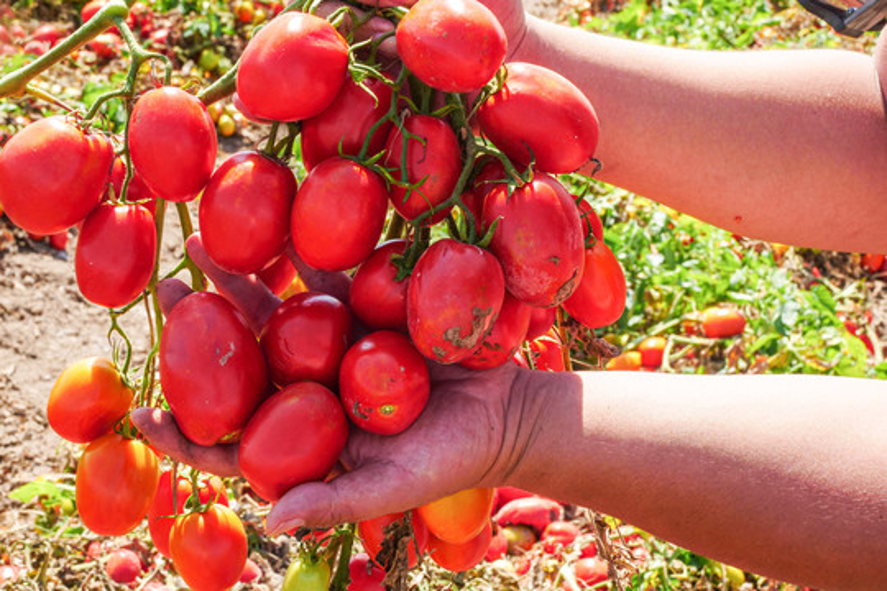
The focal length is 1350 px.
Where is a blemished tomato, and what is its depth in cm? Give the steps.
Pixel: (211, 368)
Edge pixels: (201, 293), (220, 440)
Span in pixels = √((220 - 201)² + (440 - 293)²) = 148 px
Actual span ≈ 7.1 cm
Depth = focal length · actual span / span in pixels = 1350 · 7.1 / 148 = 64.8 cm
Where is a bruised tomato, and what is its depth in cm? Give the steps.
Pixel: (293, 439)
Edge pixels: (252, 486), (334, 394)
Span in pixels = √((334 - 252)² + (486 - 394)²) = 123 px
Actual span ≈ 5.7 cm
Depth = focal length · actual span / span in pixels = 1350 · 5.7 / 123 = 62.6 cm
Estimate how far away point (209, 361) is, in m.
0.635
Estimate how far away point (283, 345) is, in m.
0.649
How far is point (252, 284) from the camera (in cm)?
70.9
